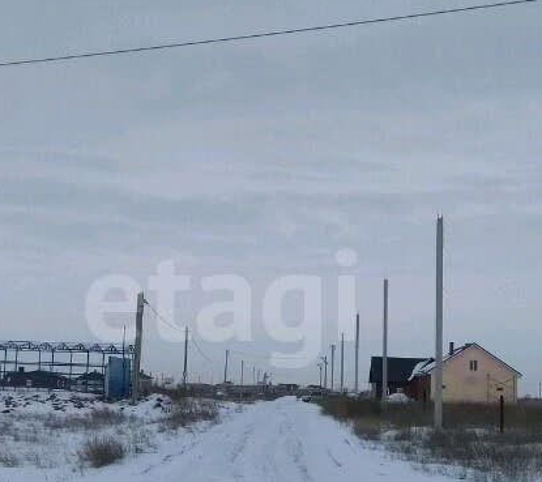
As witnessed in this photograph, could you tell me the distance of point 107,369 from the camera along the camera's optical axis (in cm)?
7129

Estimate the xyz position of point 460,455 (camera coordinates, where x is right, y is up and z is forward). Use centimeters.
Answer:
(486, -550, 2324)

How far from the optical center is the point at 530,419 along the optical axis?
127 feet

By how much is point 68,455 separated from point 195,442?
7.38 metres

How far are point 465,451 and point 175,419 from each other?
20409 mm

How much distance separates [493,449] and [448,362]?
48.1 m

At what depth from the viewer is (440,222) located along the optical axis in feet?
107

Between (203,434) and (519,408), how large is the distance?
63.2 ft

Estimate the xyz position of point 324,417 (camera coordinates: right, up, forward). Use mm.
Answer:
(3305, -10861, 55504)

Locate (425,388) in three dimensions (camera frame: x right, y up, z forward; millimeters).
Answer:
(11767, -11290, 69381)

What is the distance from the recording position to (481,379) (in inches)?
2814

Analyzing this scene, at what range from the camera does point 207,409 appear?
57318 mm

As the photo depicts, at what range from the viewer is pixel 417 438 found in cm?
3131

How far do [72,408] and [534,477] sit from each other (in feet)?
125

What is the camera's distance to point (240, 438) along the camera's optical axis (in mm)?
31006

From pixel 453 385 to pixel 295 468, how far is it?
52661 millimetres

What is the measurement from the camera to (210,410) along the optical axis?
56.1m

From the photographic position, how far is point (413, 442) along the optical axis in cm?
2961
